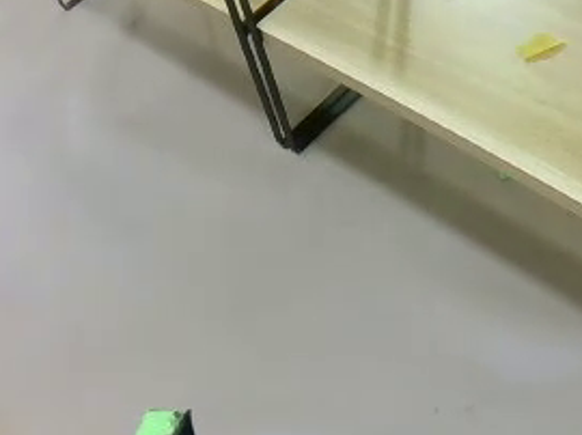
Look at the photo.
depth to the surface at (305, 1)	61.2 cm
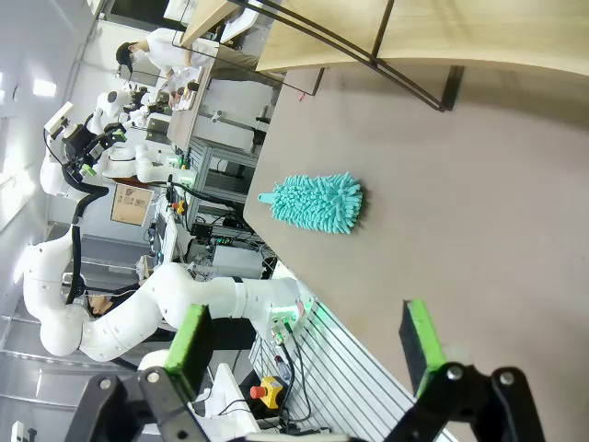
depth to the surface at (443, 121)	44.8 cm
